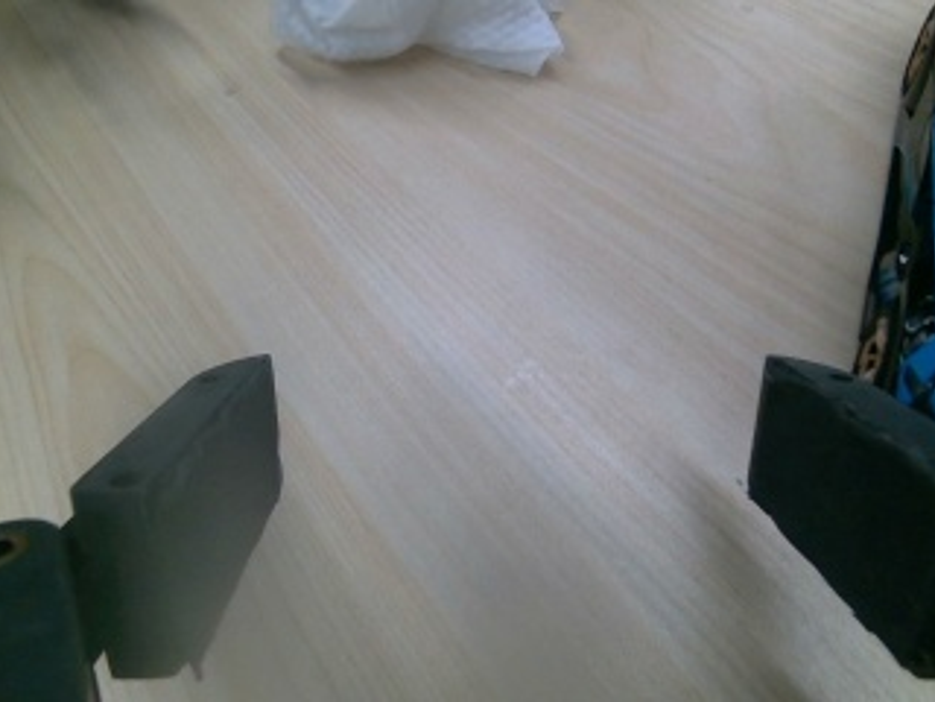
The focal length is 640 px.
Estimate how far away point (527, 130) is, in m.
0.178
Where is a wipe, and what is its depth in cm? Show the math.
Position in the image: (498, 33)
Endpoints: (279, 38), (559, 38)
Span in the image = 559 - 279 = 280 px
Physical span: about 8.7 cm
Depth = focal length * physical span / span in the image = 640 * 8.7 / 280 = 19.9 cm
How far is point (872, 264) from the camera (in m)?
0.139
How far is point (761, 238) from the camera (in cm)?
14.8
